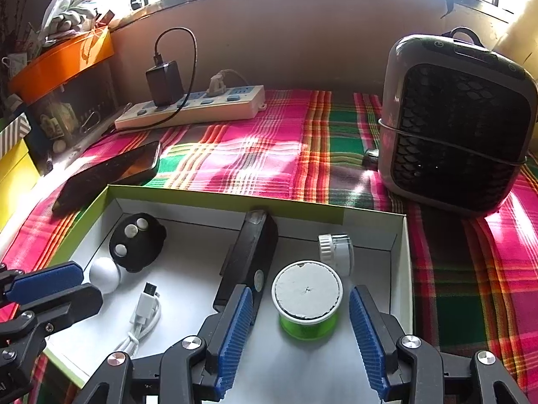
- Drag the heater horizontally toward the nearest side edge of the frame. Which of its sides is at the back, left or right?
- Left.
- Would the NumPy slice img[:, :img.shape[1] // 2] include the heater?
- No.
